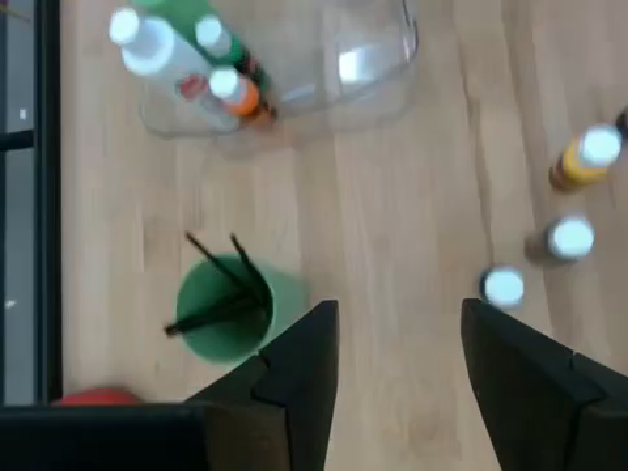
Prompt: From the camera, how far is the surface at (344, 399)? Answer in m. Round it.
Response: Looks like 0.42 meters.

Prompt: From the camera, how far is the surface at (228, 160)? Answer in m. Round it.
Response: Looks like 0.49 meters.

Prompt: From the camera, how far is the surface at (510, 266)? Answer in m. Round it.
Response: Looks like 0.39 meters.

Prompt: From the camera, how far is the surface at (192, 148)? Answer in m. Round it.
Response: Looks like 0.50 meters.

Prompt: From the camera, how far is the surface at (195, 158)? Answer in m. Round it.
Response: Looks like 0.50 meters.

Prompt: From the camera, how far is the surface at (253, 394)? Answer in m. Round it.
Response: Looks like 0.06 meters.

